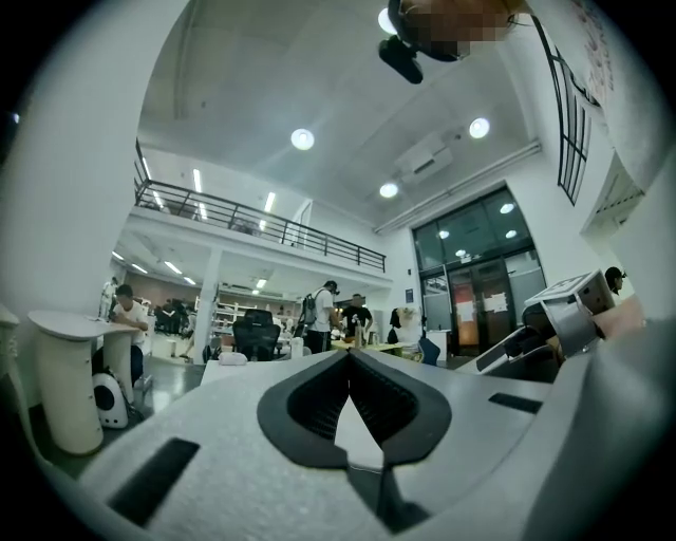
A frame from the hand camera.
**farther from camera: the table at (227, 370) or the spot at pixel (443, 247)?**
The spot at pixel (443, 247) is deeper.

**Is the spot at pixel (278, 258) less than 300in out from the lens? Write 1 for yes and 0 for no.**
1

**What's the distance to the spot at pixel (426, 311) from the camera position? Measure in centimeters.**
Somewhere near 498.5cm.

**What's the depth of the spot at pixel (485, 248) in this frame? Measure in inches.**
Maybe 149.7in.

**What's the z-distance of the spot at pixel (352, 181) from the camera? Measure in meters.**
About 5.141m from the camera.

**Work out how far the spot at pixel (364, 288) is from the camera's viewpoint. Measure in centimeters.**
630.7cm, roughly.

